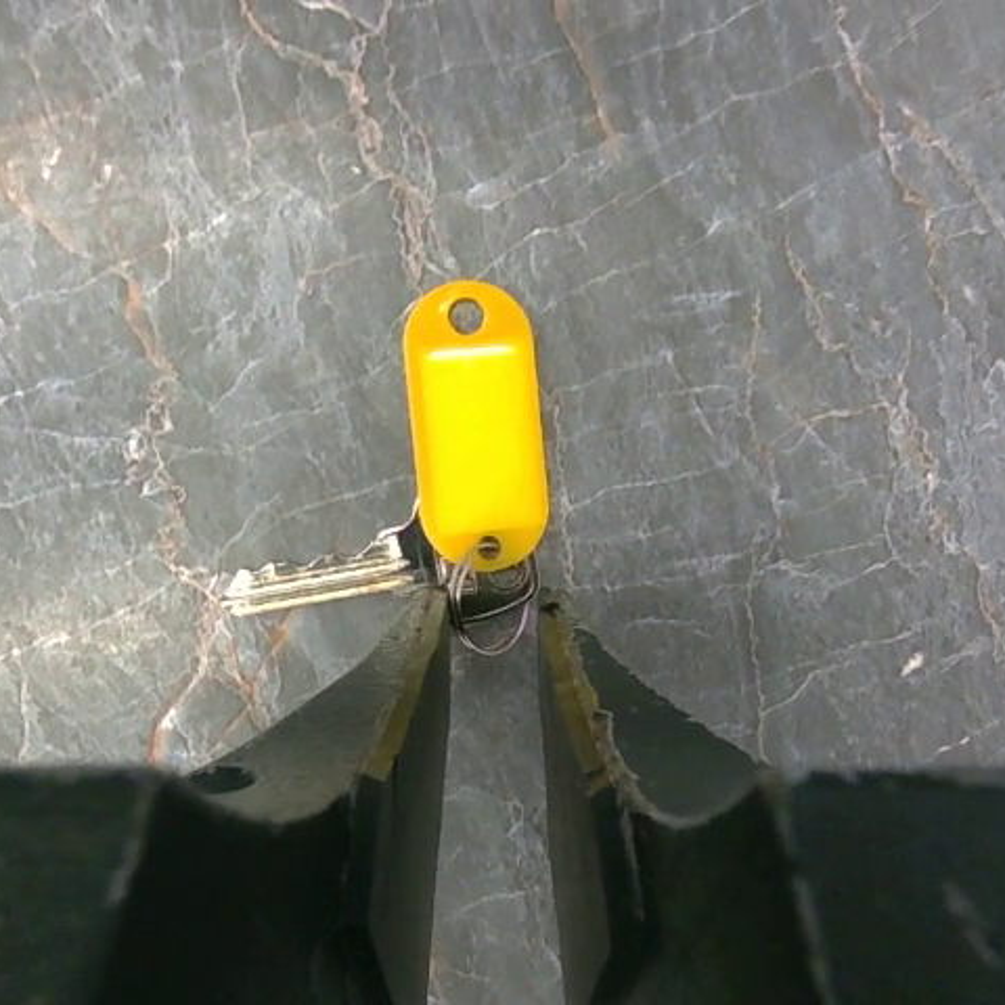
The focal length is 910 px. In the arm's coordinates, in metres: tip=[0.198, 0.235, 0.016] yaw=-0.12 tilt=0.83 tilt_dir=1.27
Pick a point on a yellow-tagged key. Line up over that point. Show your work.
Yellow-tagged key: pixel (474, 419)
Where the gripper would land: (483, 597)
Gap right in the picture: about -0.004 m
Gap up in the picture: about 0.031 m
Picture right, in the arm's axes = (cos(yaw), sin(yaw)) = (cos(-0.12), sin(-0.12)) = (0.993, -0.120)
Picture up, in the arm's axes = (-sin(yaw), cos(yaw)) = (0.120, 0.993)
Move = gap right * picture right + gap up * picture up = -0.004 * (0.993, -0.120) + 0.031 * (0.120, 0.993) = (0.000, 0.031) m
New position = tip + move = (0.198, 0.235) + (0.000, 0.031) = (0.198, 0.266) m
Length of the move = sqrt(0.000^2 + 0.031^2) = 0.031 m
Lined up to begin with (within 0.02 m)? 0.031 >= 0.02, so no
